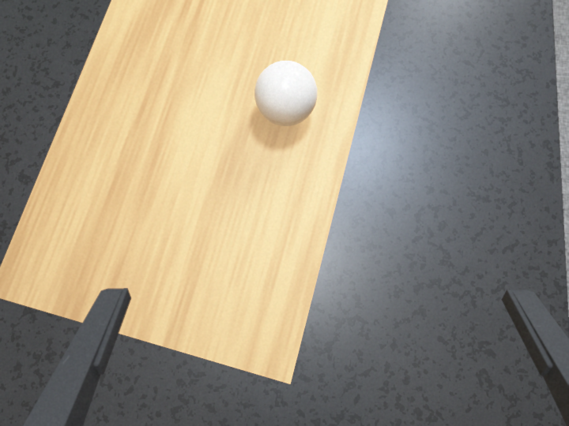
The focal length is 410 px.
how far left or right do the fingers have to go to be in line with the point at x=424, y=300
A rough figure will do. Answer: 8 centimetres right
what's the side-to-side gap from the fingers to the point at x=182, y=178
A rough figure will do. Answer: 8 centimetres left
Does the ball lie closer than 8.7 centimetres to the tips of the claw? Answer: no
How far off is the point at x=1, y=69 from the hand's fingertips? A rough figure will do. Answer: approximately 33 centimetres
